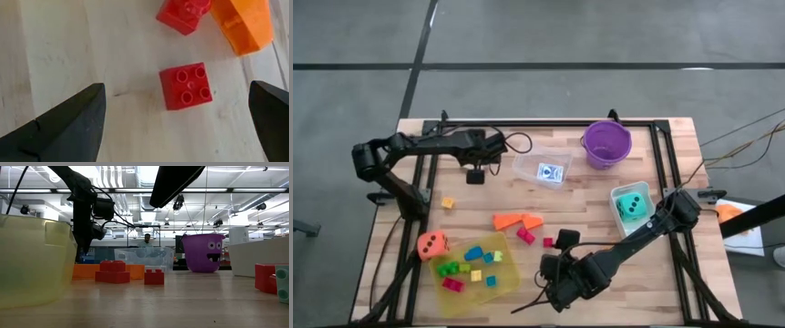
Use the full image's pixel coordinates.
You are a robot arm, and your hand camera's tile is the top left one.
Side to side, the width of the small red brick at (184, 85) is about 1.4 inches.
